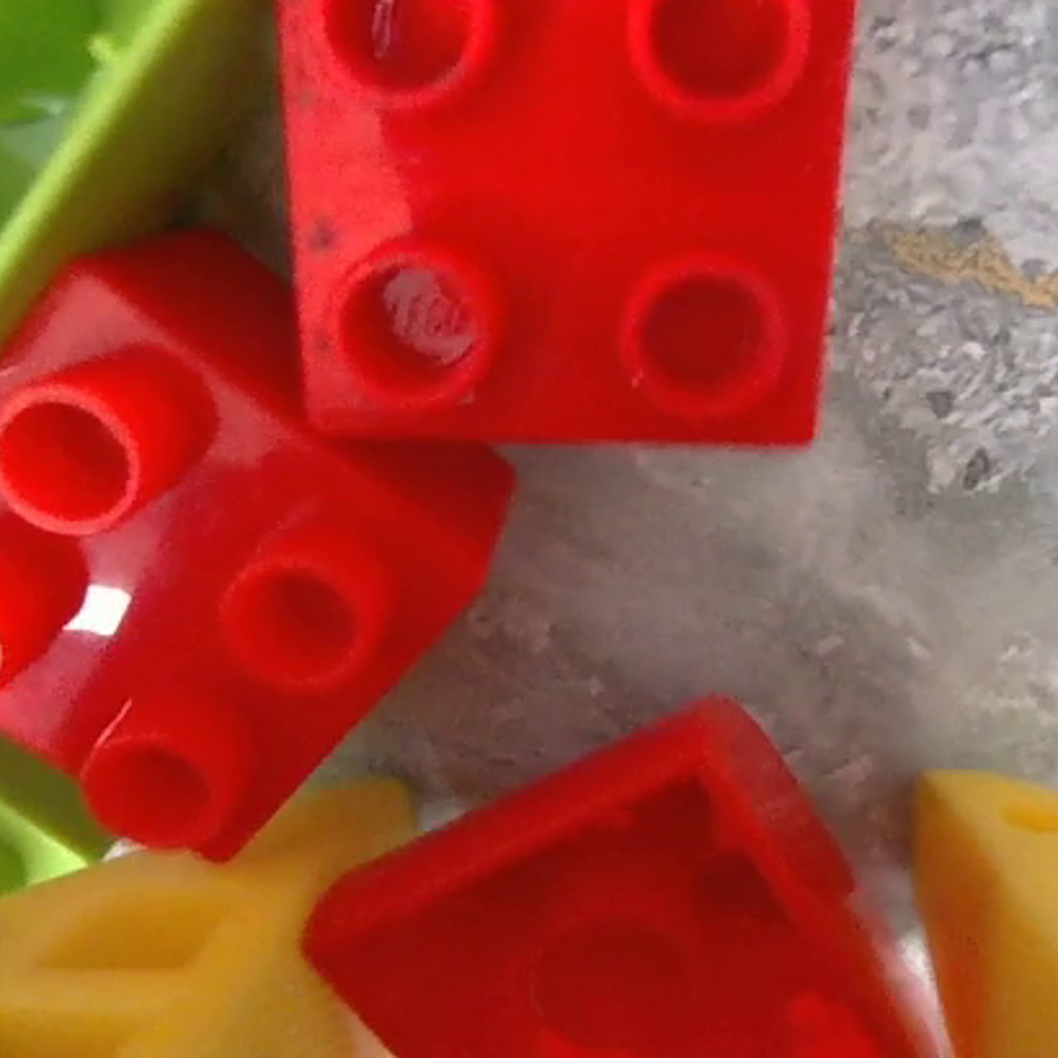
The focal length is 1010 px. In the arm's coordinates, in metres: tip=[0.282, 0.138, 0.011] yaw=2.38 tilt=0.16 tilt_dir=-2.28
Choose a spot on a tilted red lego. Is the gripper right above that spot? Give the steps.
Tilted red lego: at (597, 904)
Spot straight below the gripper: (662, 821)
Error right in the picture ≈ -0.005 m
Error up in the picture ≈ 0.011 m (measured parallel to the ground, though from here the point appears below the landing spot)
Picture right, in the arm's axes = (cos(yaw), sin(yaw)) = (cos(2.38), sin(2.38)) = (-0.724, 0.690)
Picture up, in the arm's axes = (-sin(yaw), cos(yaw)) = (-0.690, -0.724)
Move = error right · picture right + error up · picture up = -0.005 · (-0.724, 0.690) + 0.011 · (-0.690, -0.724) = (-0.004, -0.011) m
Target = tip + move = (0.282, 0.138) + (-0.004, -0.011) = (0.278, 0.127) m
Distance to move = √((-0.004)² + (-0.011)²) = 0.012 m
Lined up (within 0.02 m)? 0.012 < 0.02, so yes
